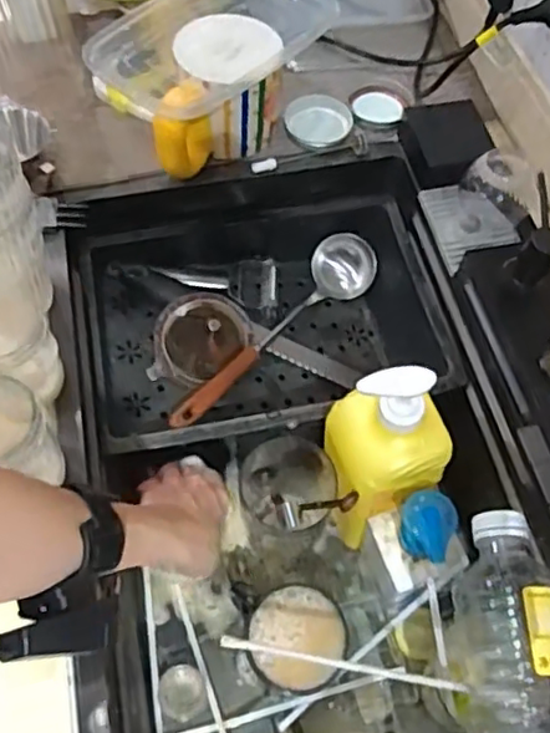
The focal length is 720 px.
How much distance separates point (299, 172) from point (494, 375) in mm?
269

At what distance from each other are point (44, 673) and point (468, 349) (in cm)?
41.9

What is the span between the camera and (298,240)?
30.56 inches

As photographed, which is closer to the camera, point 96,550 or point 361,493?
point 96,550

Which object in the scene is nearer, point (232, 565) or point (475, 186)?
point (475, 186)

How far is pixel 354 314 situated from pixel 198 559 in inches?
13.85

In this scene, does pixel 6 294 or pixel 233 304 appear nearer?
pixel 6 294

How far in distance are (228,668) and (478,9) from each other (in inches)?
28.71

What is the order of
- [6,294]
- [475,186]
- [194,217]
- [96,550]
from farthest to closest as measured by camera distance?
1. [194,217]
2. [475,186]
3. [6,294]
4. [96,550]

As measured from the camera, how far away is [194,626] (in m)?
0.684

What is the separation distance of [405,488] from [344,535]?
16.5 cm

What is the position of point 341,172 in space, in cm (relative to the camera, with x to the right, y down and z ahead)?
(6.6, -19.4, 70.9)

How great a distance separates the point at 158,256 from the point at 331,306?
190 mm

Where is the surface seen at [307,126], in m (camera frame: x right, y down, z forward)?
(0.034, -0.251, 0.738)

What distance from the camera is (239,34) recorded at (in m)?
0.632

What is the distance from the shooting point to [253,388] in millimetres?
696

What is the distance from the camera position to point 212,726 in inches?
25.46

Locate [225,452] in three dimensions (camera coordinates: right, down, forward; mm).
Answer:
(-51, 87, 763)

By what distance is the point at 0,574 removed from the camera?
37.4 centimetres

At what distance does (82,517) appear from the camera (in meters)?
0.416

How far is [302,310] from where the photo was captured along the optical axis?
75.8 centimetres

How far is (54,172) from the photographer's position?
0.641 metres

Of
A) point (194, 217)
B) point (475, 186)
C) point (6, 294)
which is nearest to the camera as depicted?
point (6, 294)
